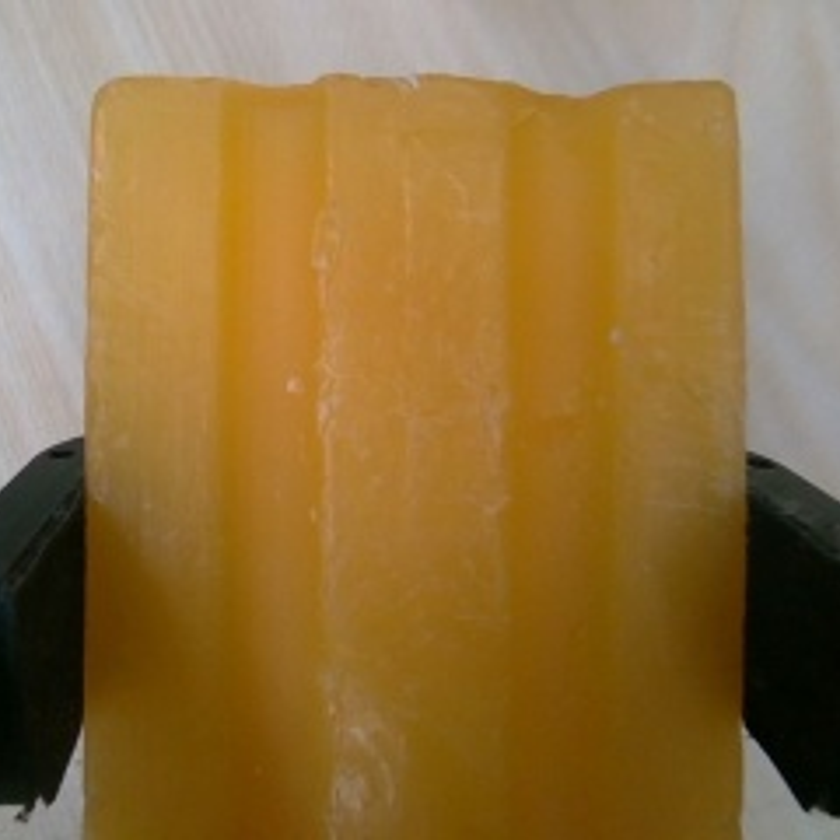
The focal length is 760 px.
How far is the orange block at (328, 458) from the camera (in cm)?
7.7
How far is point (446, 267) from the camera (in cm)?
7.6
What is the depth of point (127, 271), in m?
0.08
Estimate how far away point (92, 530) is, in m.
0.08
